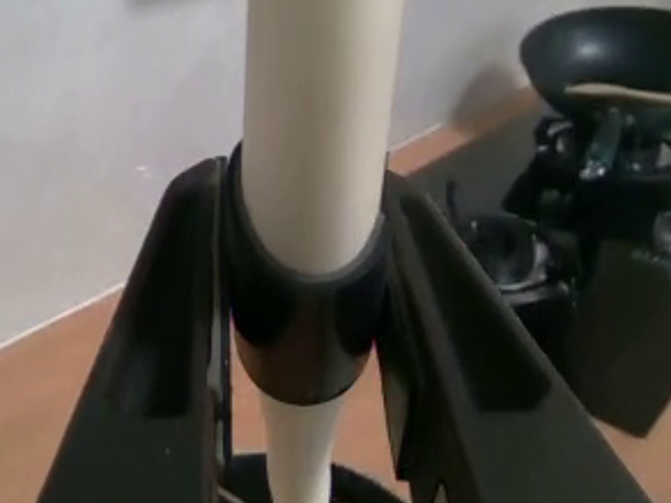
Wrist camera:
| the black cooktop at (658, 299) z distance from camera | 78.1cm |
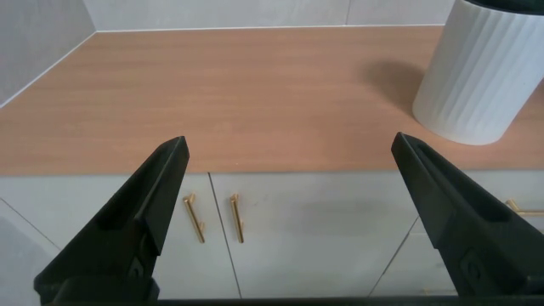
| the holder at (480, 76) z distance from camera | 37.2cm |
